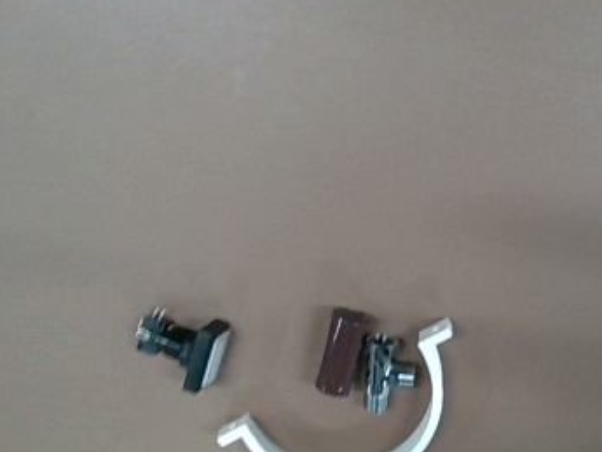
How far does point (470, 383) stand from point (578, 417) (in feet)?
0.30

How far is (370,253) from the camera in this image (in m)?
0.50

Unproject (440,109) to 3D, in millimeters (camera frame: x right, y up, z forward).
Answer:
(99, 82, 474)

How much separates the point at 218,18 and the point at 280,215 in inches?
5.57

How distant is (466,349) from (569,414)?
0.326ft

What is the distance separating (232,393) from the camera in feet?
1.75

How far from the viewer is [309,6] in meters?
0.47

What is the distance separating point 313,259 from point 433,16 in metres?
0.19

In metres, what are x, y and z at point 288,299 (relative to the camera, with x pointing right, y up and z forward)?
(-0.008, -0.056, 0.514)

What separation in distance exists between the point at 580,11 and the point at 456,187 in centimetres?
14.6

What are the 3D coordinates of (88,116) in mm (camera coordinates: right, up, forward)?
(-148, 77, 508)

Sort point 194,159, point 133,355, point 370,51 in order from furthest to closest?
point 133,355 > point 194,159 > point 370,51

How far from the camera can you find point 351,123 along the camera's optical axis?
1.587 ft

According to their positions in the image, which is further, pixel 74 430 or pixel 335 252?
pixel 74 430

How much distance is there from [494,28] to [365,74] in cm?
9.4

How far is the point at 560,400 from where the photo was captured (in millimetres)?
500

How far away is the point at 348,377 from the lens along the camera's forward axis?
49.5 centimetres

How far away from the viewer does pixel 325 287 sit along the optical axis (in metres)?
0.51

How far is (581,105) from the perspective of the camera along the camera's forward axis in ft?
1.51

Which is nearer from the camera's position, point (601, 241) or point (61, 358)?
point (601, 241)

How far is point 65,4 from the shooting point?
496 mm

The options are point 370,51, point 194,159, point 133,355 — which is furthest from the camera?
point 133,355

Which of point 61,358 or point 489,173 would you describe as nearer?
point 489,173
